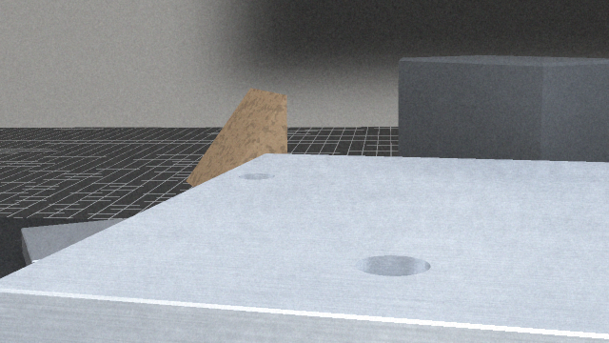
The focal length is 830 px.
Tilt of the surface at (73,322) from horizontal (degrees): 90°
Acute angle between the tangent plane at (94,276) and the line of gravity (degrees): 90°
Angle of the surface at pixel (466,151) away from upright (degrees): 0°
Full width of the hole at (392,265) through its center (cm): 1.4 centimeters
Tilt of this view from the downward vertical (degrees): 80°
